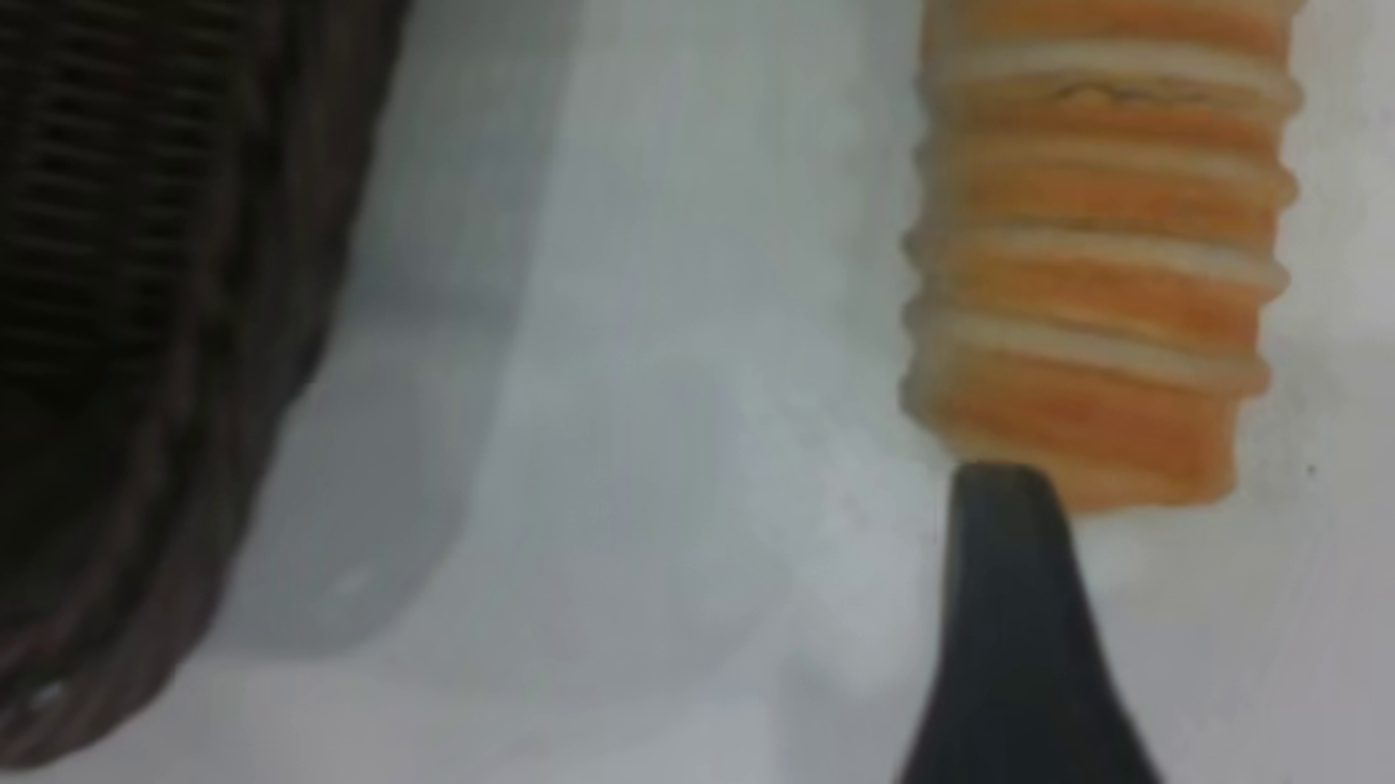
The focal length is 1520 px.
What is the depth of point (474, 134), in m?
0.298
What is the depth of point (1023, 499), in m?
0.115
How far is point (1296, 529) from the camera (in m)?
0.271
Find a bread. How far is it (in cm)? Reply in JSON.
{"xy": [1108, 81], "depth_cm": 25.0}
